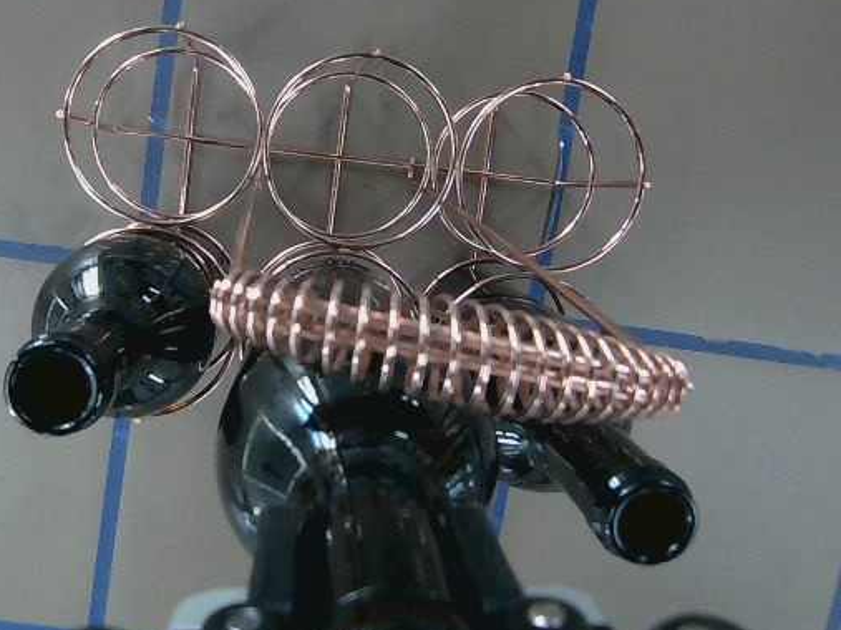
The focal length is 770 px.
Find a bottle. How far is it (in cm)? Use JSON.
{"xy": [123, 344], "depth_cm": 22.9}
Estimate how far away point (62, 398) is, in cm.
20.3
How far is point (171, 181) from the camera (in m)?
0.446
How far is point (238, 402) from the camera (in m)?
0.195
